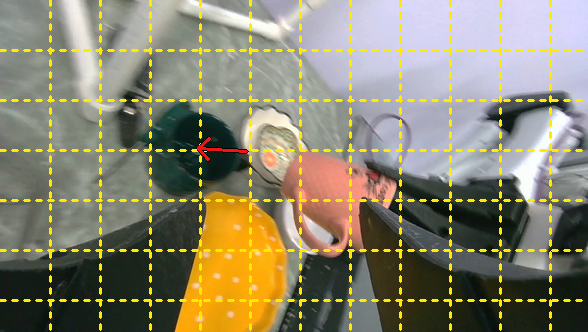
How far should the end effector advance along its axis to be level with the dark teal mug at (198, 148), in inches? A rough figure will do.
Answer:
8 in.
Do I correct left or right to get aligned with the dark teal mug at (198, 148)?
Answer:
Left.
